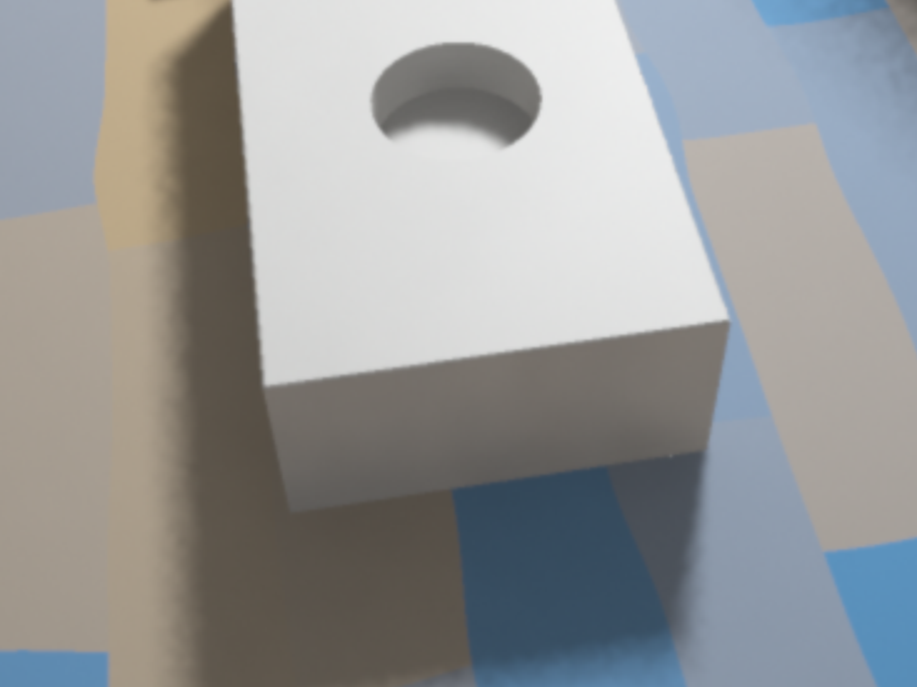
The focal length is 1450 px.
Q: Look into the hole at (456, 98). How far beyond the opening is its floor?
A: ~1.4 cm
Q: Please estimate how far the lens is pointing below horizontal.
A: ~53°
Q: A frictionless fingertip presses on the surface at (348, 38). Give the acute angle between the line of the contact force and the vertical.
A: ~0°
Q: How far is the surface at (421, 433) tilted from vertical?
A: ~0°
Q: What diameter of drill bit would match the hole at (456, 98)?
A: ~3.8 cm
